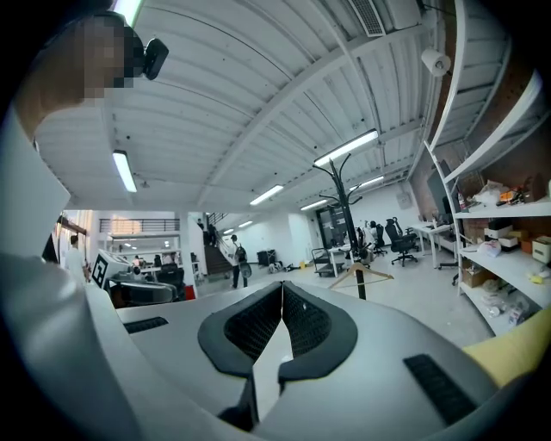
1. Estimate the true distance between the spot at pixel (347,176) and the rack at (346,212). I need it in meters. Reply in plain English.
The distance separating the spot at pixel (347,176) and the rack at (346,212) is roughly 3.84 meters.
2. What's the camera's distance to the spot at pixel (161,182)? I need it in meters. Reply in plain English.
The camera is separated from the spot at pixel (161,182) by 2.31 meters.
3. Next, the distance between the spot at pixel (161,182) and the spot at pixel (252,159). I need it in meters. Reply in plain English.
distance from the spot at pixel (161,182) to the spot at pixel (252,159) is roughly 2.18 meters
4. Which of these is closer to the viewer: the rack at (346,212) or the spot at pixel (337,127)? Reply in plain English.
Looking at the rack at (346,212) and the spot at pixel (337,127), what sits nearer the lens is the rack at (346,212).
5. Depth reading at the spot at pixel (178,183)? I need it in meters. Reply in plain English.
The spot at pixel (178,183) sits 2.56 meters from the camera.
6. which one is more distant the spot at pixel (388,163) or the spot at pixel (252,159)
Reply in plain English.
From the camera's viewpoint, the farther of the spot at pixel (388,163) and the spot at pixel (252,159) is the spot at pixel (388,163).
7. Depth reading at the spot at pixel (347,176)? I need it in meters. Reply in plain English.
Seen from the camera, the spot at pixel (347,176) lies at a depth of 3.94 meters.
